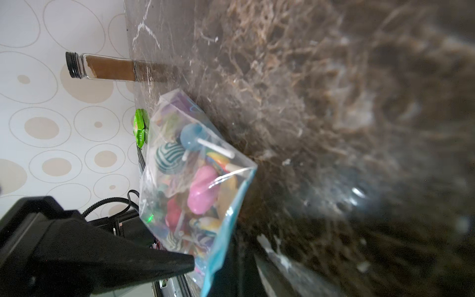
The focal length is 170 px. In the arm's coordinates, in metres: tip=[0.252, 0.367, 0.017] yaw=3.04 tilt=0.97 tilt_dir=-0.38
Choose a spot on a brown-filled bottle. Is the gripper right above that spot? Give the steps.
Brown-filled bottle: pixel (91, 66)
Where the gripper would land: (244, 238)
Offset right in the image ≈ -0.368 m
Offset up in the image ≈ 0.134 m
Image right, in the arm's axes = (cos(yaw), sin(yaw)) = (cos(3.04), sin(3.04)) = (-0.995, 0.101)
Image up, in the arm's axes = (-sin(yaw), cos(yaw)) = (-0.101, -0.995)
Move = offset right * image right + offset up * image up = -0.368 * (-0.995, 0.101) + 0.134 * (-0.101, -0.995) = (0.353, -0.170) m
New position = tip + move = (0.252, 0.367) + (0.353, -0.170) = (0.605, 0.197) m
Distance to move = sqrt(0.353^2 + (-0.170)^2) = 0.392 m
Lined up (within 0.02 m)? 0.392 >= 0.02, so no
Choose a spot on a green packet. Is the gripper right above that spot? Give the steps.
Green packet: pixel (141, 119)
Where the gripper would land: (244, 238)
Offset right in the image ≈ -0.360 m
Offset up in the image ≈ 0.041 m
Image right, in the arm's axes = (cos(yaw), sin(yaw)) = (cos(3.04), sin(3.04)) = (-0.995, 0.101)
Image up, in the arm's axes = (-sin(yaw), cos(yaw)) = (-0.101, -0.995)
Move = offset right * image right + offset up * image up = -0.360 * (-0.995, 0.101) + 0.041 * (-0.101, -0.995) = (0.354, -0.077) m
New position = tip + move = (0.252, 0.367) + (0.354, -0.077) = (0.606, 0.290) m
Distance to move = sqrt(0.354^2 + (-0.077)^2) = 0.362 m
Lined up (within 0.02 m)? 0.362 >= 0.02, so no
